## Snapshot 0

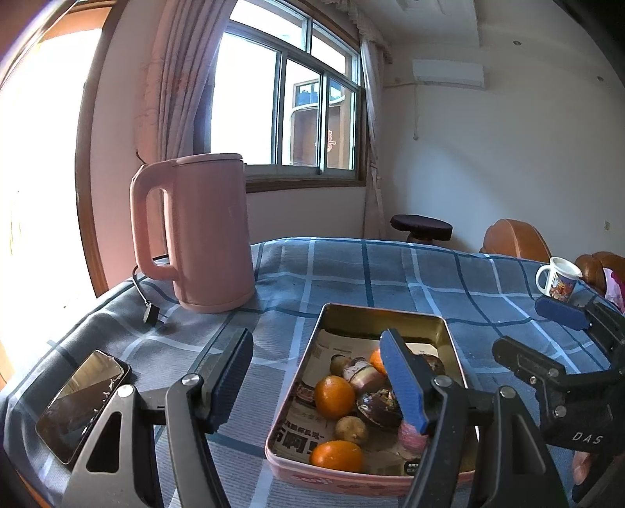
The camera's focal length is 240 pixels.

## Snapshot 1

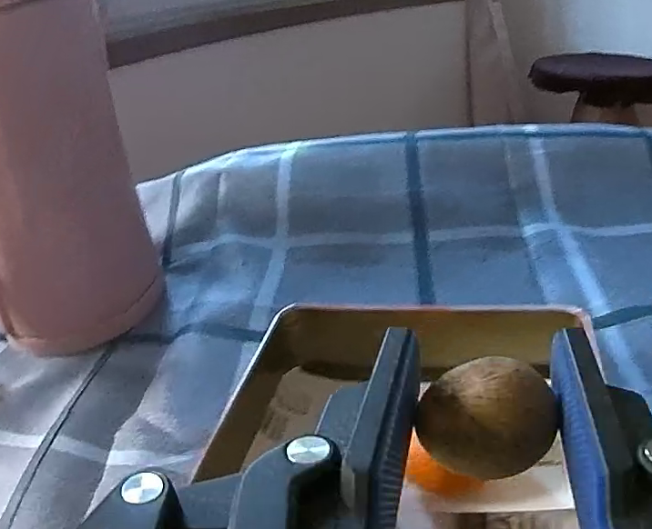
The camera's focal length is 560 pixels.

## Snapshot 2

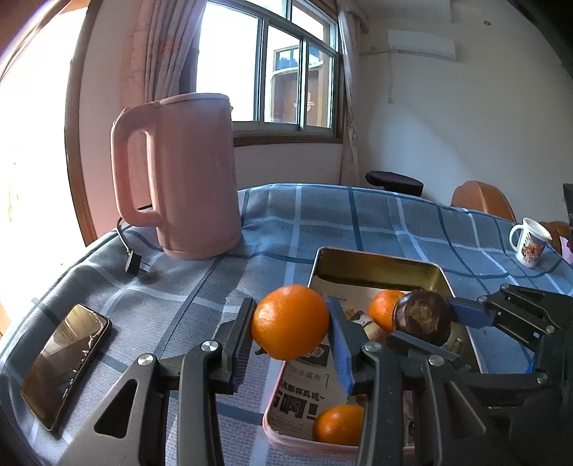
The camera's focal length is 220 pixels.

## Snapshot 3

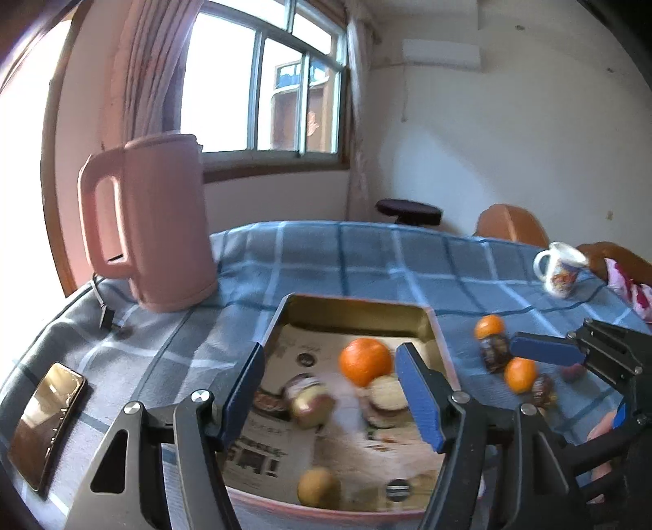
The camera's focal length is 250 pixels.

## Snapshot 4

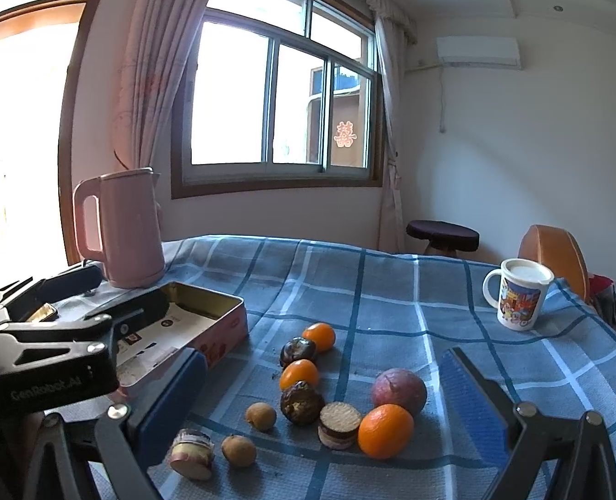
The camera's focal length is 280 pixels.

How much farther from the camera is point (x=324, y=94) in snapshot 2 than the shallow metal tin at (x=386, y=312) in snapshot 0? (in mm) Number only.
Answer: 1633
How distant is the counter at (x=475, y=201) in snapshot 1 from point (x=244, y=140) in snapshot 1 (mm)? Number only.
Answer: 1127
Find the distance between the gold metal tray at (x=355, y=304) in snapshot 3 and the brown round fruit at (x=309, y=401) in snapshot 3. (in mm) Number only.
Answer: 119
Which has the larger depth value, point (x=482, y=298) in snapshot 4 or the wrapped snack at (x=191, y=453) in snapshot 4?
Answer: point (x=482, y=298) in snapshot 4
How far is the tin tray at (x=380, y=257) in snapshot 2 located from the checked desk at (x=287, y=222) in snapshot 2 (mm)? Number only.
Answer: 190
